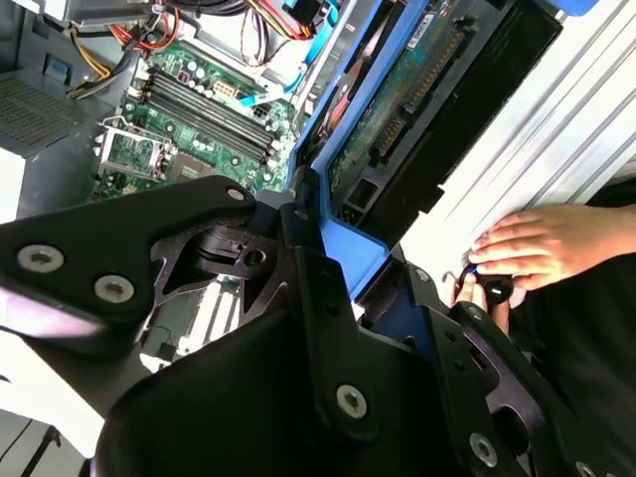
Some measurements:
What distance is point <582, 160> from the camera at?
44.5 cm.
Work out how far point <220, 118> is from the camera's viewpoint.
40.0 cm.
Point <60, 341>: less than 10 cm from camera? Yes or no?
Yes.
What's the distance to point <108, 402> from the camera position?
6.2 cm.
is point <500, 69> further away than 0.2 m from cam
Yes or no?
No.
